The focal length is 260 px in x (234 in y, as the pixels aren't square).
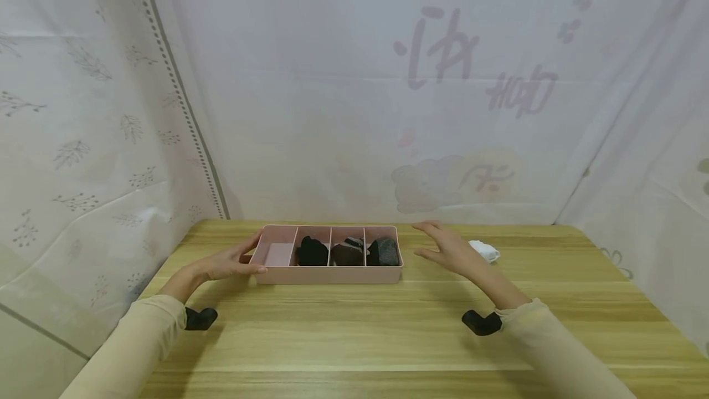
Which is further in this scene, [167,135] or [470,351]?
[167,135]

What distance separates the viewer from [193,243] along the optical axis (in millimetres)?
579

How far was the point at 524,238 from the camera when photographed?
666mm

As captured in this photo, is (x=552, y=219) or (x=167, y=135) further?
(x=552, y=219)

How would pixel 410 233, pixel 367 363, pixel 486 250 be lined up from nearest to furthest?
pixel 367 363, pixel 486 250, pixel 410 233

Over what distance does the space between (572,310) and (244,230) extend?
708 millimetres

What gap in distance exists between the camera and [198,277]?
0.405m

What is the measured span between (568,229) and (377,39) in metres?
0.699

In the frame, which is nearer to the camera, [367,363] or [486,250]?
[367,363]

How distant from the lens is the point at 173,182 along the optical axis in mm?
521

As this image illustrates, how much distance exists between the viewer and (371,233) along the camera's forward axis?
590 mm

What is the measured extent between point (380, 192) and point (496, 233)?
0.345 meters

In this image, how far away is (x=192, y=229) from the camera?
25.05 inches

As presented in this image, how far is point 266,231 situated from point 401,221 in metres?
0.330

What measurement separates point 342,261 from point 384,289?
0.349 ft

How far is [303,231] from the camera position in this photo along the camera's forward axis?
0.582m

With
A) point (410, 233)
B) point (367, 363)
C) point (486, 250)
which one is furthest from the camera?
point (410, 233)

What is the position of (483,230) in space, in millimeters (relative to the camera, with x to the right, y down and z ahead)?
(321, 93, 684)

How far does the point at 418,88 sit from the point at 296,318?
0.494 meters

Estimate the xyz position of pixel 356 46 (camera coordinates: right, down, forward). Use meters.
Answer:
(-0.009, -0.262, 0.400)

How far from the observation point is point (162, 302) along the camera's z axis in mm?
337

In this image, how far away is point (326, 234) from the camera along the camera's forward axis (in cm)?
57.4

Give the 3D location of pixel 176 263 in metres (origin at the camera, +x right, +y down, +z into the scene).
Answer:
(-0.376, 0.145, 0.523)
